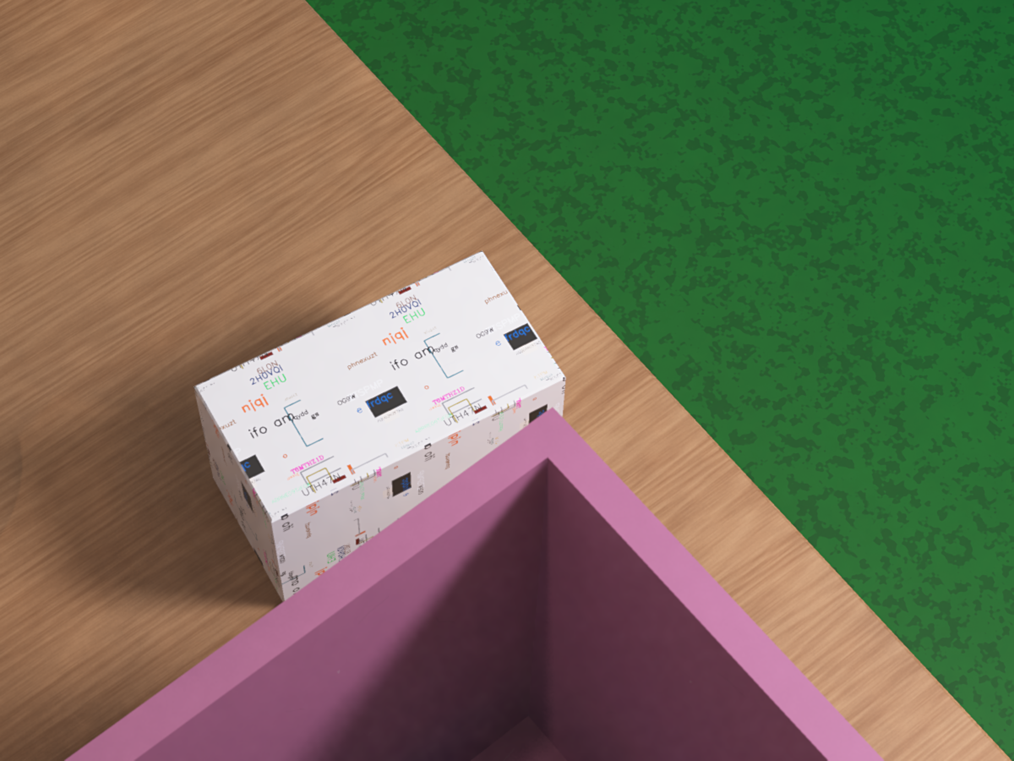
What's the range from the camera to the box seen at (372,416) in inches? 32.9 inches
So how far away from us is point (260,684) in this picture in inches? 25.4 inches
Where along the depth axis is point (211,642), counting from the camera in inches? 34.4 inches
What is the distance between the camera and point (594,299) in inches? 68.7 inches
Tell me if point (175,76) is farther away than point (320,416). yes
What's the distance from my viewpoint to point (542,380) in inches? 33.2 inches
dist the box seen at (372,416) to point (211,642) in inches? 4.6 inches
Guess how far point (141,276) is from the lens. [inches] 37.5 inches
